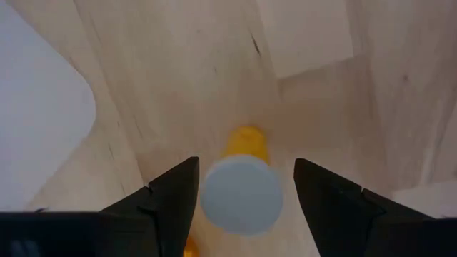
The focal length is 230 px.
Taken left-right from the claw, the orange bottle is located 7 mm to the left.
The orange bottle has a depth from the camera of 77 mm.
